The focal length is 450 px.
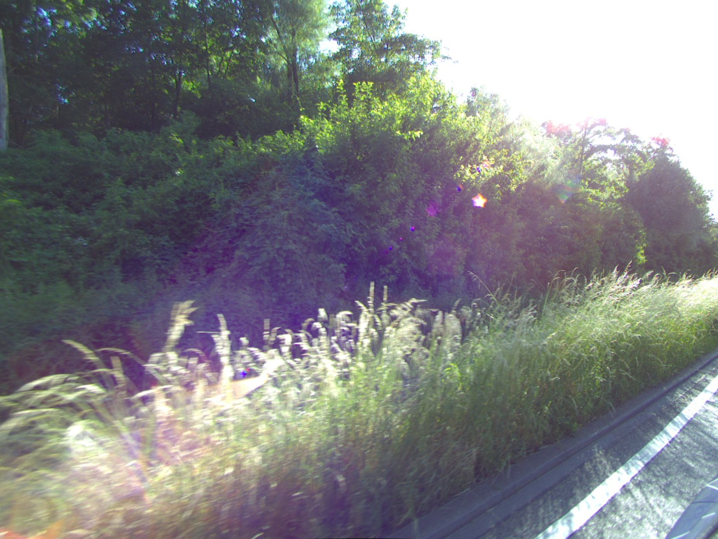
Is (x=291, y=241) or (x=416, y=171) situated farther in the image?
(x=416, y=171)

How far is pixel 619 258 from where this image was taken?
20.0m

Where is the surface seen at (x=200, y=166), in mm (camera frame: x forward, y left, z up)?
(10469, 3715, 2325)

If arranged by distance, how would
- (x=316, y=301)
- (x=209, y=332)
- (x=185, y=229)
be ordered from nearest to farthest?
(x=209, y=332)
(x=316, y=301)
(x=185, y=229)

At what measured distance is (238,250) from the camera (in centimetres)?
734

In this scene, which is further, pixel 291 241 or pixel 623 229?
pixel 623 229

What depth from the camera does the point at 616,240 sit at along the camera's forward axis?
64.3 feet

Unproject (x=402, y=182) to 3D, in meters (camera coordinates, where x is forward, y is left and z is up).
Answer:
(8.68, -0.86, 1.64)

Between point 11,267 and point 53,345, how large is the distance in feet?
11.1

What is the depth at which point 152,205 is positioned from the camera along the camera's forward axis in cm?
834

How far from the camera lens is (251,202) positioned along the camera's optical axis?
818 cm

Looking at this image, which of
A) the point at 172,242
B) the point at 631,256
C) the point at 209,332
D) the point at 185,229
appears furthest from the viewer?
the point at 631,256

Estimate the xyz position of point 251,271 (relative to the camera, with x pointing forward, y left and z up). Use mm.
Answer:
(7121, 1704, -23)

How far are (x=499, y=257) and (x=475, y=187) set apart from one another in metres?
1.92

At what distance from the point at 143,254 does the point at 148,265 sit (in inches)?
9.0

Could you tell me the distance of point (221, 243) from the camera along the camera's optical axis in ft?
24.5

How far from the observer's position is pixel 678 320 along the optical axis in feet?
22.7

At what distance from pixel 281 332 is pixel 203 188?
4478 mm

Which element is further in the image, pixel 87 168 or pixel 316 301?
pixel 87 168

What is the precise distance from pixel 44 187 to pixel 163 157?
2.83 meters

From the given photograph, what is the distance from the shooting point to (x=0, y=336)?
4.66m

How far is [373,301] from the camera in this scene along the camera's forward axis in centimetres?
836

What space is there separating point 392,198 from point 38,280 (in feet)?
20.2
